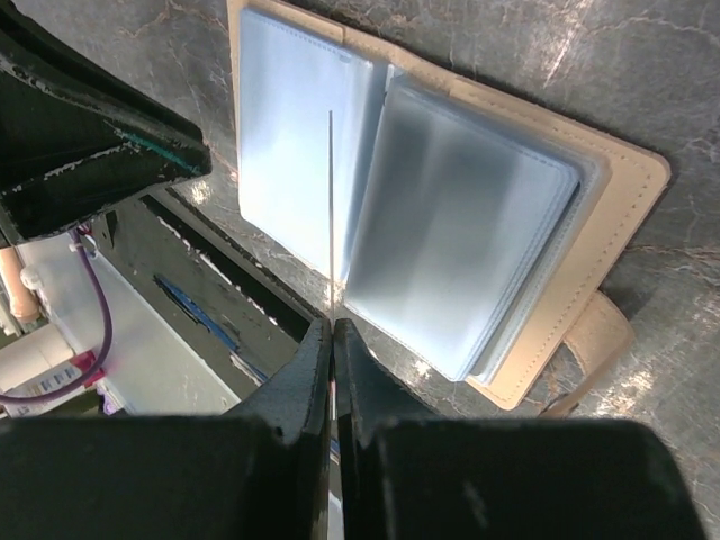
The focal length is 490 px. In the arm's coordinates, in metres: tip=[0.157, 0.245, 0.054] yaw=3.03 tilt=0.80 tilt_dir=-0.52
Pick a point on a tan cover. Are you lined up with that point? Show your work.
Tan cover: pixel (637, 169)
Where the gripper would land if lowered straight down: (412, 273)
Offset right in the image ≈ 0.056 m
Offset up in the image ≈ 0.054 m
Image right, in the arm's axes = (cos(yaw), sin(yaw)) = (cos(3.03), sin(3.03)) = (-0.994, 0.111)
Image up, in the arm's axes = (-sin(yaw), cos(yaw)) = (-0.111, -0.994)
Move = offset right · image right + offset up · image up = 0.056 · (-0.994, 0.111) + 0.054 · (-0.111, -0.994) = (-0.062, -0.047) m
Target = tip + move = (0.157, 0.245) + (-0.062, -0.047) = (0.095, 0.198) m
Length of the move = √((-0.062)² + (-0.047)²) = 0.078 m
Lined up (within 0.02 m)? 0.078 ≥ 0.02, so no
